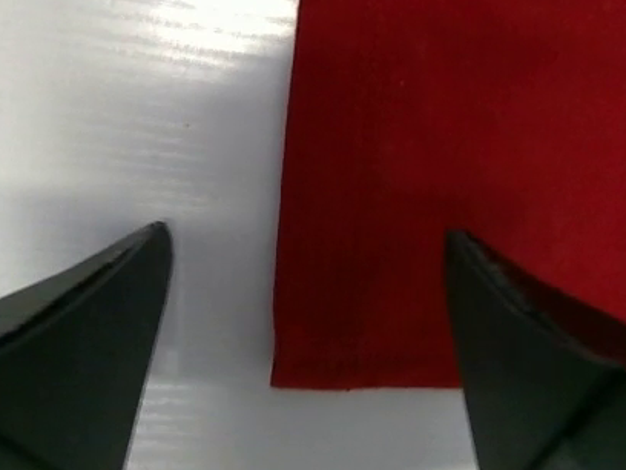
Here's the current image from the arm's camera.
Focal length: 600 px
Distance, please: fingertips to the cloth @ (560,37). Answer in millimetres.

84 mm

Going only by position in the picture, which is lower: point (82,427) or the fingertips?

point (82,427)

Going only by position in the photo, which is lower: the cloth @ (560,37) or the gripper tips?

the gripper tips

